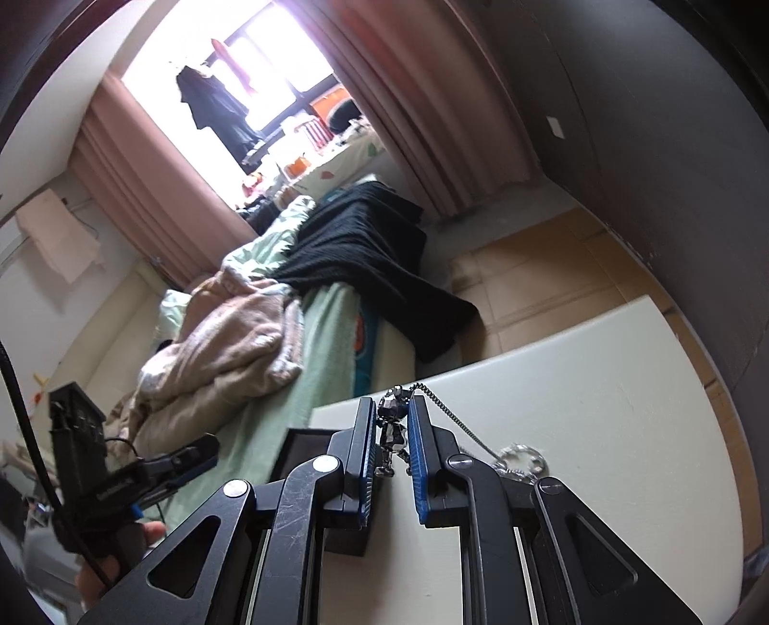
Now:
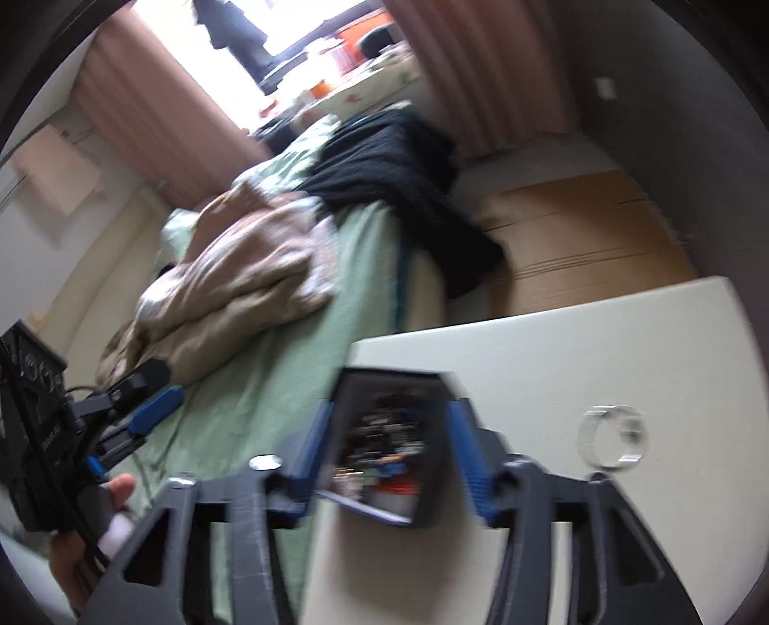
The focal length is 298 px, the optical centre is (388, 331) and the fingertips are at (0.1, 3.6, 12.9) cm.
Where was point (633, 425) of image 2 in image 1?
[536, 463]
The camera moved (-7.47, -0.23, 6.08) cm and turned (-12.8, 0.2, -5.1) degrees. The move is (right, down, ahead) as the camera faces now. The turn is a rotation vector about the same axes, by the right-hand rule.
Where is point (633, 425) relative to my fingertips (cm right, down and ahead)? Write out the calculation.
In image 1: (536, 463)
Lens distortion: too large to triangulate
Depth by eye ≈ 16.0 cm
Right of the camera ≈ 18.7 cm
Down from the camera ≈ 7.2 cm
From the fingertips = (right, down, depth) - fingertips = (18.7, 7.2, 16.0) - (0.1, 3.6, 12.9) = (18.6, 3.6, 3.1) cm
If I closed now, would that point be between the fingertips? no
